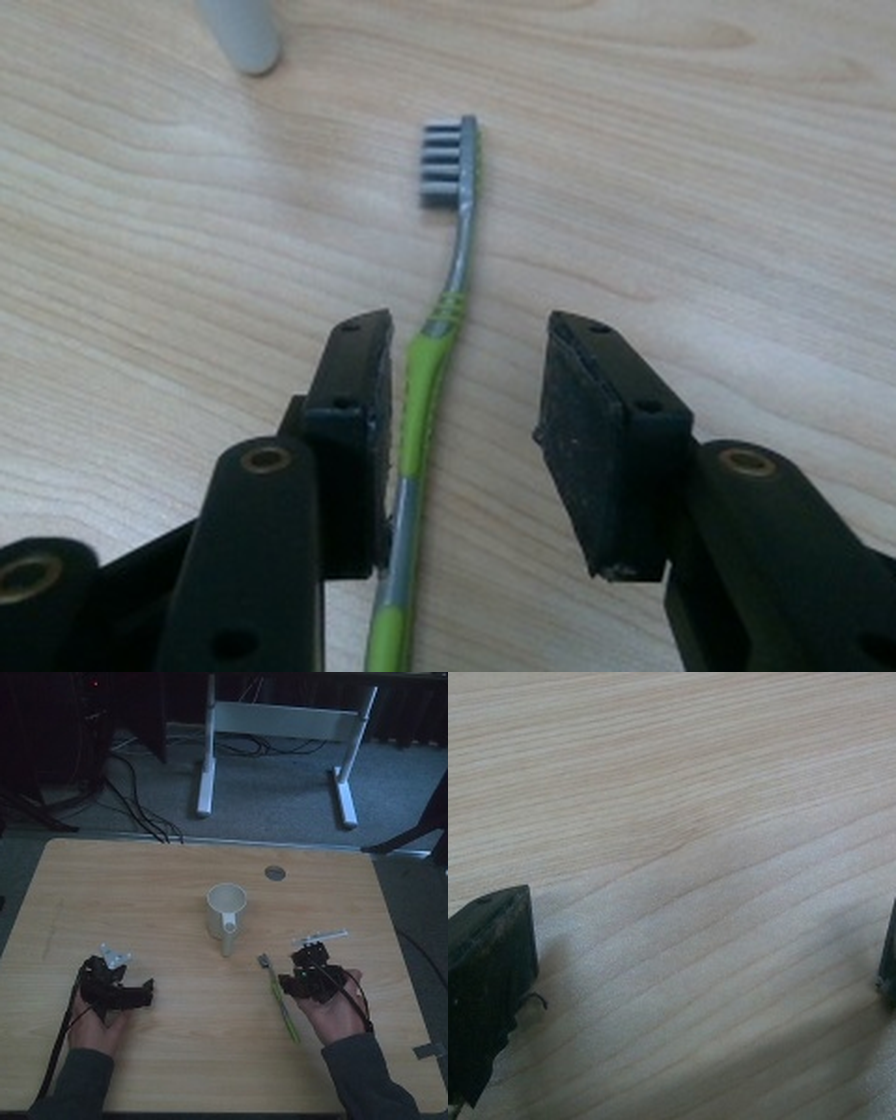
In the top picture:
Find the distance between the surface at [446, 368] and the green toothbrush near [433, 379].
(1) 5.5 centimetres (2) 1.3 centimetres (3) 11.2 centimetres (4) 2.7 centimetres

(2) 1.3 centimetres

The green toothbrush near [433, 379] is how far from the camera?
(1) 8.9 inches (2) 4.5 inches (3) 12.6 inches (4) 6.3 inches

(4) 6.3 inches

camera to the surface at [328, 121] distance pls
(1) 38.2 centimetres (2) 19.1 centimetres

(2) 19.1 centimetres

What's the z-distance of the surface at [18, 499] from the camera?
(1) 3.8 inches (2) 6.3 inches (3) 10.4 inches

(2) 6.3 inches

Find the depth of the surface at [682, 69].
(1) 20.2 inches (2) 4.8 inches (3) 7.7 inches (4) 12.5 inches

(3) 7.7 inches

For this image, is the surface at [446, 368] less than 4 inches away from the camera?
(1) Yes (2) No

(2) No

